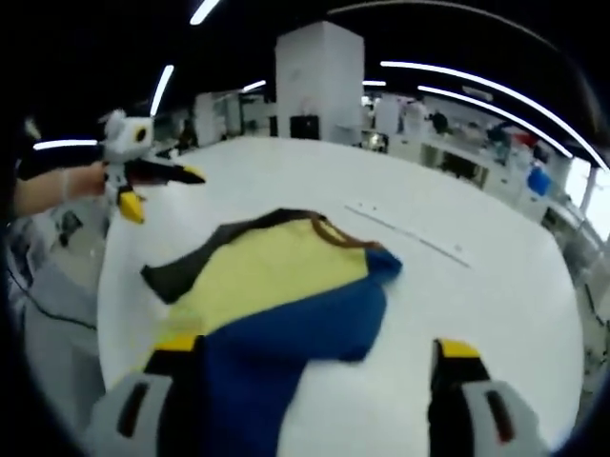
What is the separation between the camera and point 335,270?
0.907ft

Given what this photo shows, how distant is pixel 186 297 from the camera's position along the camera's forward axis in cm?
20.9

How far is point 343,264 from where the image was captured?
0.285 meters

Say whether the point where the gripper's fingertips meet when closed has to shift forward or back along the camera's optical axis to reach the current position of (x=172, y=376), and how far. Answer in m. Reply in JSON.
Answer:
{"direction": "back", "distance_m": 0.074}

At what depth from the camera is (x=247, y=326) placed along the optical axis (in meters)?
0.169

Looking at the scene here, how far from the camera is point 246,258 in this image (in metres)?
0.288

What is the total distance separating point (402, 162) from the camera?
80.9 cm

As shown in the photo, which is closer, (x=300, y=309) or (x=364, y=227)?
(x=300, y=309)

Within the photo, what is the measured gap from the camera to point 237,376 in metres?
0.151

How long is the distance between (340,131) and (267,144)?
195.0cm

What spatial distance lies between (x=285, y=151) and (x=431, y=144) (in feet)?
5.917

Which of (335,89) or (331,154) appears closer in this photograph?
(331,154)

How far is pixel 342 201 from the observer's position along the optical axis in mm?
463

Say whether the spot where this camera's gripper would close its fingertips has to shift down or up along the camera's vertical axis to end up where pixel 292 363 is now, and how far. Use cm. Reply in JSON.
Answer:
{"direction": "down", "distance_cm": 6.0}

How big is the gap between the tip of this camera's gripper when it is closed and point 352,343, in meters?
0.074

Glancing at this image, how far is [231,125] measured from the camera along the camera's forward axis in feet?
15.547

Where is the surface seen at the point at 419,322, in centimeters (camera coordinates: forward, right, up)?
(21.3, 13.2, -9.6)

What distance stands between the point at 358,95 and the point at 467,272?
3335 mm

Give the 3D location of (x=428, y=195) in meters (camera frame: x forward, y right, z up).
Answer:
(0.518, 0.343, 0.150)

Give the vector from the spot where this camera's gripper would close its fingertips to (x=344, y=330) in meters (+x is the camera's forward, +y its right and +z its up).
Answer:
(0.060, 0.019, -0.031)

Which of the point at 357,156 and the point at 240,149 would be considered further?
the point at 240,149

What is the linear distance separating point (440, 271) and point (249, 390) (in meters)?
0.313

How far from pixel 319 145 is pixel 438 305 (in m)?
1.048

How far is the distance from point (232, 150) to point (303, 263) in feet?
3.527

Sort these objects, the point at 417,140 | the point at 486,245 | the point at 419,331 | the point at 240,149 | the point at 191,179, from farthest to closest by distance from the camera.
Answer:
the point at 417,140 > the point at 240,149 > the point at 486,245 > the point at 191,179 > the point at 419,331

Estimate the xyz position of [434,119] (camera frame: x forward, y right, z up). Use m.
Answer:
(4.042, 3.369, 3.549)

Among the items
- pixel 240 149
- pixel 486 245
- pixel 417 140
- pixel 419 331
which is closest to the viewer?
pixel 419 331
